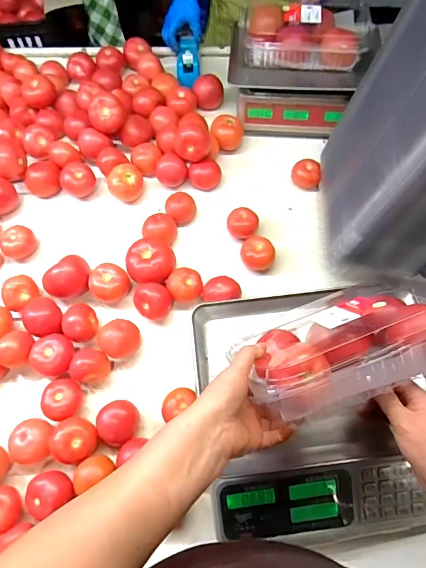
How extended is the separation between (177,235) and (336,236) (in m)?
0.322

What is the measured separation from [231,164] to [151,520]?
29.63 inches

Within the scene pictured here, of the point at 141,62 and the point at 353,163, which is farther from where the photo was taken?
the point at 141,62

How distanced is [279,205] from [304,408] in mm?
528

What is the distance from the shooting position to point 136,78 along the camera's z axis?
99.0 cm

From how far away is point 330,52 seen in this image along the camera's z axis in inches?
32.22

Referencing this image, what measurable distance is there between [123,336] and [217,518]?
30.4cm

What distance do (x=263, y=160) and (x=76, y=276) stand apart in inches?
19.23

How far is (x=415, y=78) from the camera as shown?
50.2cm

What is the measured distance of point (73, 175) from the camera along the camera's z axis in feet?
2.688

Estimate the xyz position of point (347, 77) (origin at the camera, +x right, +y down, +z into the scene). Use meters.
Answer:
(0.288, -0.444, 0.858)

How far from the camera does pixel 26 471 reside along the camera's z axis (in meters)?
0.616

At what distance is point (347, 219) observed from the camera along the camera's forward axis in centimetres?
63.9

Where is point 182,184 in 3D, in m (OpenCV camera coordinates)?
(-0.067, -0.216, 0.869)

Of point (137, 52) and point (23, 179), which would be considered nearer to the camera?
point (23, 179)

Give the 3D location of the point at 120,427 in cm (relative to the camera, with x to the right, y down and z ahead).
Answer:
(-14.1, 21.8, 60.6)

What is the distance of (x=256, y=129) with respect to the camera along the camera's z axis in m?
0.909

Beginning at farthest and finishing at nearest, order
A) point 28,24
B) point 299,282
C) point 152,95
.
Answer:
1. point 28,24
2. point 152,95
3. point 299,282

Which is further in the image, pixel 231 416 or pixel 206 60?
pixel 206 60

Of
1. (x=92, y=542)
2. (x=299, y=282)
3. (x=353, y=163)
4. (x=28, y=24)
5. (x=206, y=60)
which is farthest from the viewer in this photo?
(x=28, y=24)

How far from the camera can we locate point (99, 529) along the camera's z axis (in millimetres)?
310

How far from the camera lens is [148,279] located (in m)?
0.716

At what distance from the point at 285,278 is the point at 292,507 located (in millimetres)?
388
